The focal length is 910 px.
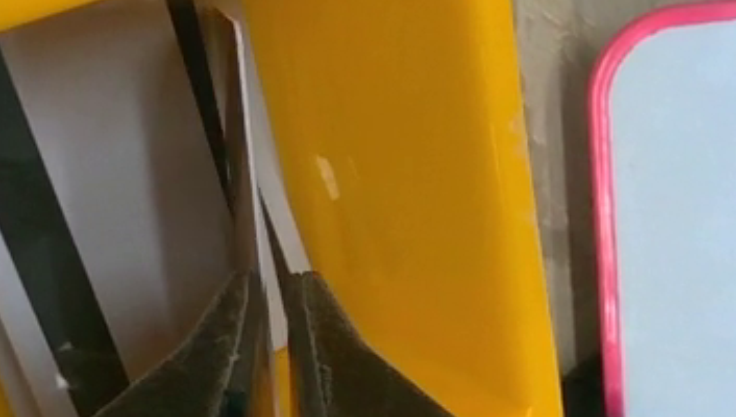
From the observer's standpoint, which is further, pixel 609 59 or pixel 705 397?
pixel 705 397

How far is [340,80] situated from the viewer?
0.18 meters

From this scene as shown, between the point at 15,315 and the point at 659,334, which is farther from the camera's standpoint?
the point at 659,334

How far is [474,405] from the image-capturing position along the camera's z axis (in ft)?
0.60

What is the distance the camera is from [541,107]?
0.29m

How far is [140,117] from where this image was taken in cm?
17.8

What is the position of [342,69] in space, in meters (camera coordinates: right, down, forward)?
(-0.005, -0.027, 0.176)

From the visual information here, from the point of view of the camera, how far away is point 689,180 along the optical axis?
0.28 meters

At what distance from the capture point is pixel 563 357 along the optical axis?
0.32 metres

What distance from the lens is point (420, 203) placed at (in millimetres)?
177

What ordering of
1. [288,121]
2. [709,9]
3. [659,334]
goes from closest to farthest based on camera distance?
[288,121] → [709,9] → [659,334]

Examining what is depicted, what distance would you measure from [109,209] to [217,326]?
0.07 metres

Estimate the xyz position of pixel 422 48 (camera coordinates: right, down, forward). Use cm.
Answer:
(0.9, -2.8, 15.9)

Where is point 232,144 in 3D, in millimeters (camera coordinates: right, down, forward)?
(-29, -13, 188)

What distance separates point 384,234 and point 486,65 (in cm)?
4.9

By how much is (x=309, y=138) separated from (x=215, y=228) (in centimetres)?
2.8

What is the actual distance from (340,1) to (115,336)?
0.267 feet

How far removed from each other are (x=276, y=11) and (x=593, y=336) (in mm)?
185

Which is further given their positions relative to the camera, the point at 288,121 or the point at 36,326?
the point at 288,121

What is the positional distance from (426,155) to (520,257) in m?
0.03

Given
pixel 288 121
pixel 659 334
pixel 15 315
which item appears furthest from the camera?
pixel 659 334

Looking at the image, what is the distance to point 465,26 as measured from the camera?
15.0 centimetres

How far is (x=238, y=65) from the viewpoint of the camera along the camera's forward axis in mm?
182
